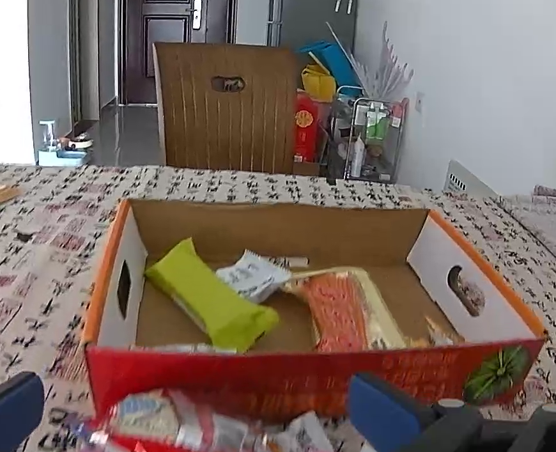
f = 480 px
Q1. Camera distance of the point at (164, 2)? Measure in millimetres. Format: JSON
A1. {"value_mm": 4259}

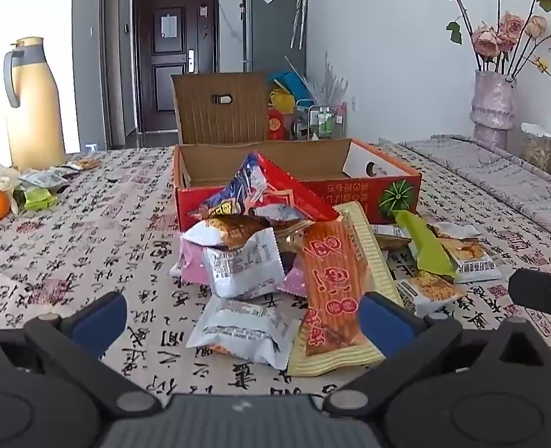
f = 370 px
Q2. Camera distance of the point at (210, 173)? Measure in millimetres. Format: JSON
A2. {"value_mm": 614}

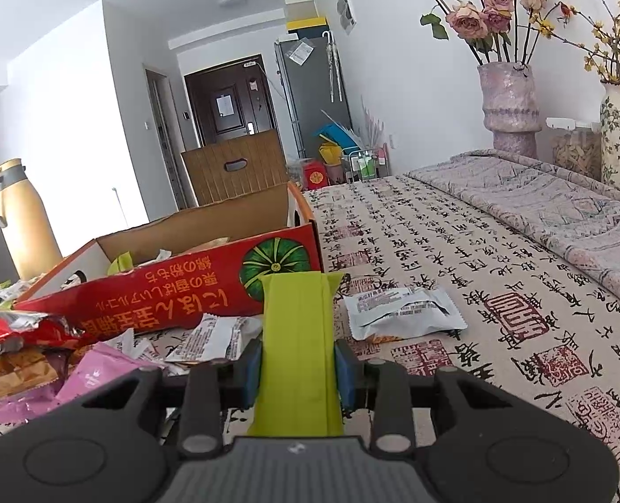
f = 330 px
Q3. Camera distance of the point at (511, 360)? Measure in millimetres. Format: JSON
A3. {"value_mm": 162}

